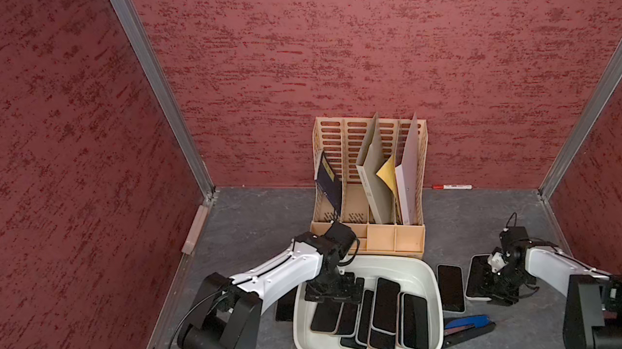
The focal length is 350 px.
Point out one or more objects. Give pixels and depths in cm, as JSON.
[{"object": "beige plastic file organizer", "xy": [371, 236], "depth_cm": 104.3}]
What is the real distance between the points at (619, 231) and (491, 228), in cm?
33.5
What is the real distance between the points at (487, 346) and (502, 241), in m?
0.272
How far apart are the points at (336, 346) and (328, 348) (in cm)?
2.1
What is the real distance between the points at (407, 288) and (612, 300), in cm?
51.7
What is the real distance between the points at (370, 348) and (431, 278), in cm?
23.9
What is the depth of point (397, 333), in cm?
87.6
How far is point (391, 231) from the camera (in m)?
1.026
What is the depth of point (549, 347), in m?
0.888
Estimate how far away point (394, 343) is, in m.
0.876
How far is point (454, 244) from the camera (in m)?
1.098
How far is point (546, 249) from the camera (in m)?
0.687
